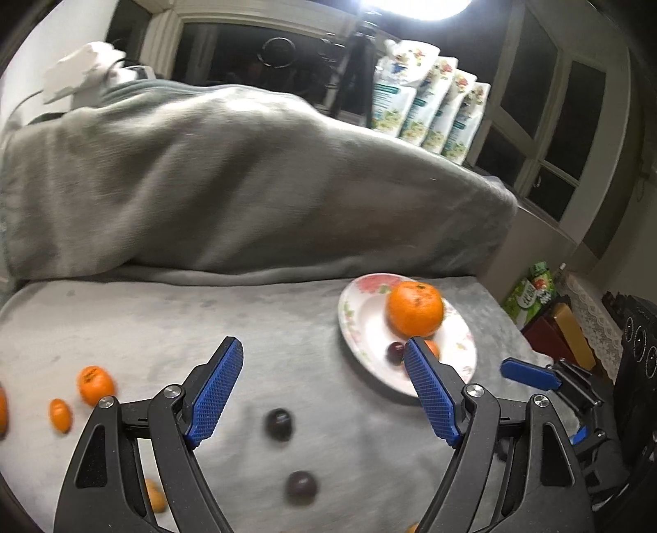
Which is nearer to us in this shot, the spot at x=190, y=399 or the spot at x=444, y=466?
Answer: The spot at x=190, y=399.
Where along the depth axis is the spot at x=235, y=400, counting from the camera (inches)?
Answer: 7.2 in.
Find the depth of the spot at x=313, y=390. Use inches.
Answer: 8.3 in.
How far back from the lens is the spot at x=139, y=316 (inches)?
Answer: 8.1 in.
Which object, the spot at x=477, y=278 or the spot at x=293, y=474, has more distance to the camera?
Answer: The spot at x=477, y=278.
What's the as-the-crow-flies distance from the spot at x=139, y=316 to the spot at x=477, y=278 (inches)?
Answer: 24.0 in.
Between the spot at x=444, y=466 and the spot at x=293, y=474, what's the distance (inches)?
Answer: 5.5 in.
